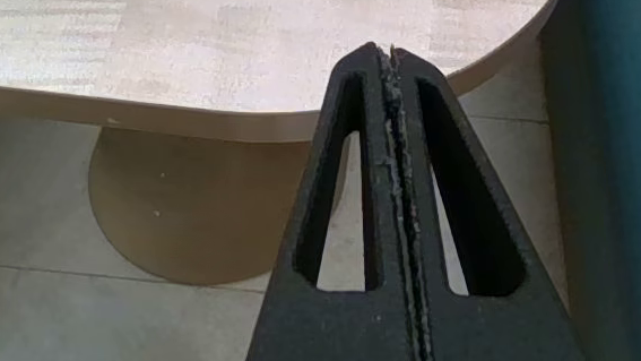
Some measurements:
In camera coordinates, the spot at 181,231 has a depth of 107 cm.
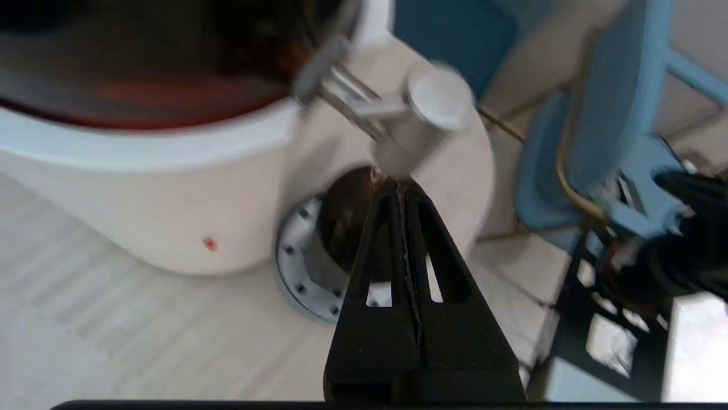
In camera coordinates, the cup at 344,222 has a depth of 24 cm.
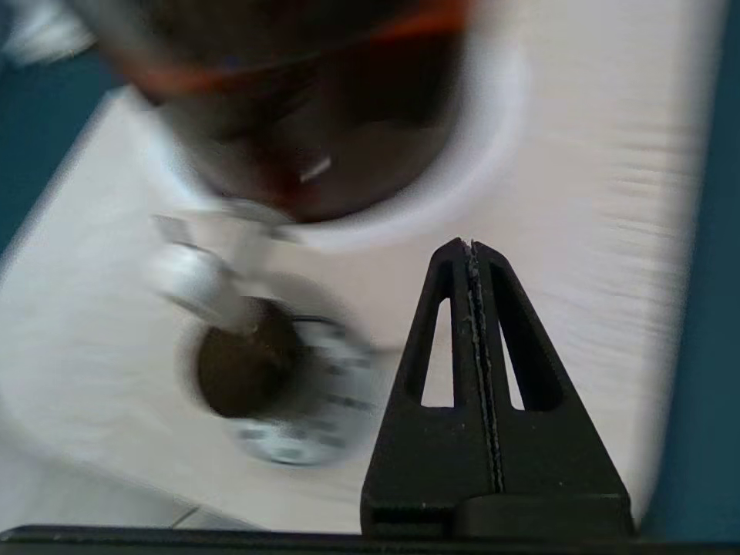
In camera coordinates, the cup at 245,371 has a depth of 30 cm.
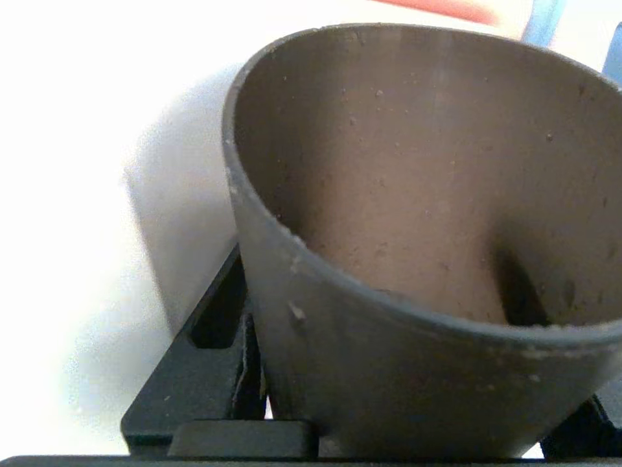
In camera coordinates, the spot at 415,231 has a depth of 12 cm.
